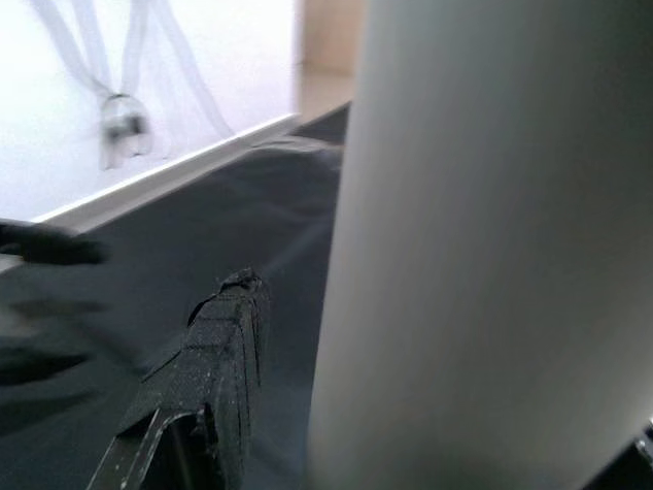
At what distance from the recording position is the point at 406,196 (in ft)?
0.17

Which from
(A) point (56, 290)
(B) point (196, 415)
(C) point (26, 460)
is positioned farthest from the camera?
(A) point (56, 290)

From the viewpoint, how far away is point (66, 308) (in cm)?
27.8

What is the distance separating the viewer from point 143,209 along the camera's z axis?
1.231 ft

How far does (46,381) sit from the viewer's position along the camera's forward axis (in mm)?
236

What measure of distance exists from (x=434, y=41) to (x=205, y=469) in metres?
0.07

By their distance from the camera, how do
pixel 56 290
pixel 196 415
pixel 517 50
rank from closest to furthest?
pixel 517 50, pixel 196 415, pixel 56 290

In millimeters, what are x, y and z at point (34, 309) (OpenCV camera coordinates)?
(-193, 43, 276)

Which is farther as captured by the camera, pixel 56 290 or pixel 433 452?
pixel 56 290

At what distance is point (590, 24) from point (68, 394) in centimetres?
27.5

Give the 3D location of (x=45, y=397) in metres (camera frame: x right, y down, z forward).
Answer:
(-0.153, 0.083, 0.229)

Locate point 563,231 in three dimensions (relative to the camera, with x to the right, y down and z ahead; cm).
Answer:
(2.7, -0.1, 4.7)

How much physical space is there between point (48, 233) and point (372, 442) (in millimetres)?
279

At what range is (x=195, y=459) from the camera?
62 millimetres

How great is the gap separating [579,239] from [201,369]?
5.7cm

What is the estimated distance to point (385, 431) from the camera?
0.07m

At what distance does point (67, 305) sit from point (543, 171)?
1.022 feet

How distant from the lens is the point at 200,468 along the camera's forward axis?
0.208ft

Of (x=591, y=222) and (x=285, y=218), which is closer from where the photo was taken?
(x=591, y=222)

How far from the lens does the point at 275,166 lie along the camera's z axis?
45.8 cm

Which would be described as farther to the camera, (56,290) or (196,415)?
(56,290)

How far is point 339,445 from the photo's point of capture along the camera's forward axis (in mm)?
72

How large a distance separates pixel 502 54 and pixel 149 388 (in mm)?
66
